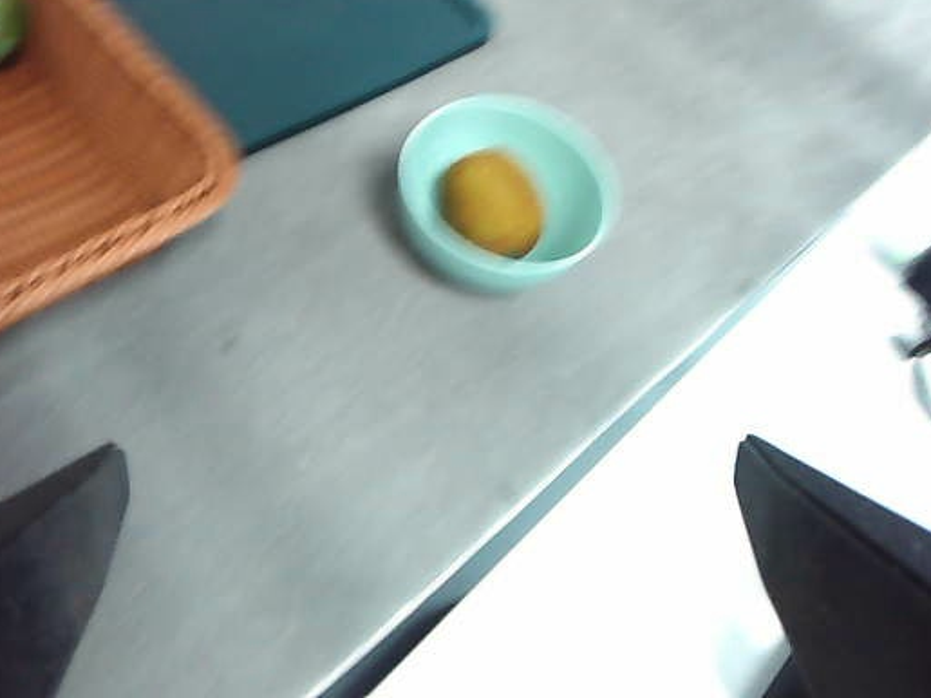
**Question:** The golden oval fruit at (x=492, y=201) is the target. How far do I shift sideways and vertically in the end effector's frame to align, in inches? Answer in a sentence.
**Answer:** Aligning the claw with the golden oval fruit at (x=492, y=201) in the tool frame takes 1.2 inches right and 2.2 inches down.

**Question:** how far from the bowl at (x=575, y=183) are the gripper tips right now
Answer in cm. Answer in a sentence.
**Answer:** The gap between the jaw tips and the bowl at (x=575, y=183) is about 38.3 centimeters.

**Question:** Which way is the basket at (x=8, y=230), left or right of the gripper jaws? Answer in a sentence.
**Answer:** The basket at (x=8, y=230) is positioned to the gripper's left.

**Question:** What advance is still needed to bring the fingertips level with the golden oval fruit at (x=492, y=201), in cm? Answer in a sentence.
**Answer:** Depth-wise, along the approach, the golden oval fruit at (x=492, y=201) lies in front of the fingers by 33.2 centimeters.

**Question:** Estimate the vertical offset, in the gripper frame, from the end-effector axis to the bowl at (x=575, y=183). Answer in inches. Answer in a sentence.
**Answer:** The gripper's vertical error to the bowl at (x=575, y=183), expressed in its own frame, is 2.1 inches down.

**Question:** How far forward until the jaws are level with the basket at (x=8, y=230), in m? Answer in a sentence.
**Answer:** The basket at (x=8, y=230) lies ahead of the gripper tips, along the gripper axis, by 0.287 meters.

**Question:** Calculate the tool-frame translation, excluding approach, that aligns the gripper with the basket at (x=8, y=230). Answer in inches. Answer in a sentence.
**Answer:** To center the basket at (x=8, y=230) on the tool axis, the gripper moves 8.4 inches left and 2.2 inches down.

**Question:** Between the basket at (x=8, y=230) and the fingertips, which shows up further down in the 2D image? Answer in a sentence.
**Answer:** The fingertips are further down in the 2D image.

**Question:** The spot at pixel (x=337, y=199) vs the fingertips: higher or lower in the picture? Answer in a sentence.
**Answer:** In the picture, the spot at pixel (x=337, y=199) appears higher than the fingertips.

